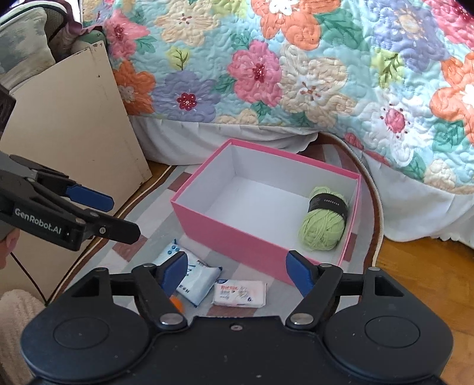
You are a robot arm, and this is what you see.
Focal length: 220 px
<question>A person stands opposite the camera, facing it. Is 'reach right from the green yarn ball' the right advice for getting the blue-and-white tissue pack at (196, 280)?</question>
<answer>yes</answer>
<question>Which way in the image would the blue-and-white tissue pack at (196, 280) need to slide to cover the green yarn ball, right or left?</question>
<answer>right</answer>
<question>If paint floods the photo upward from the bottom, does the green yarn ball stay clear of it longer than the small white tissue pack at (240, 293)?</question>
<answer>yes</answer>
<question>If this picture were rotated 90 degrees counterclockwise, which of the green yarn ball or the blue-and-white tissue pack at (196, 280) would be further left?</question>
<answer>the green yarn ball</answer>
